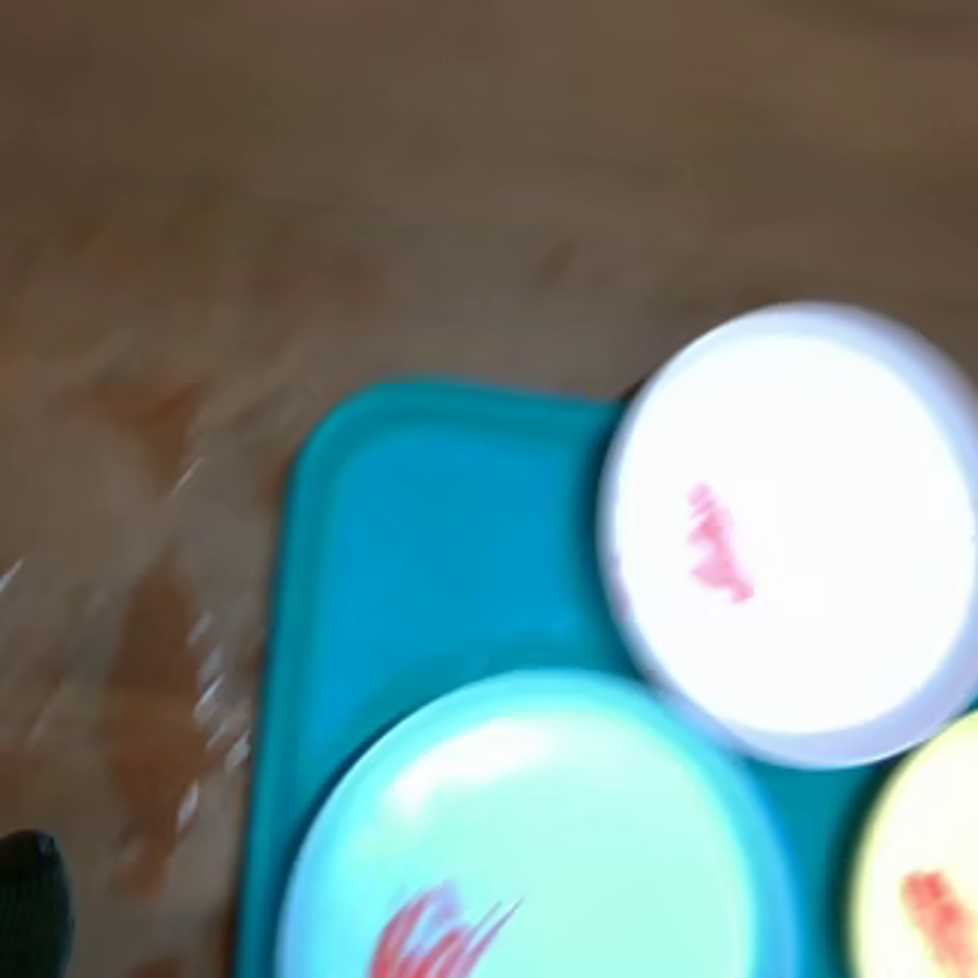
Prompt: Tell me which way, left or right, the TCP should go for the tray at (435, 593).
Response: Left, as far as I can tell.

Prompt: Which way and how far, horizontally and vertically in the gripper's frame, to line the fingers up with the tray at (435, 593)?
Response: It's 1.6in to the left and 4.2in down in the gripper's frame.

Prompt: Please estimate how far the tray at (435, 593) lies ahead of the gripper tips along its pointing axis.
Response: Approx. 9.9in.

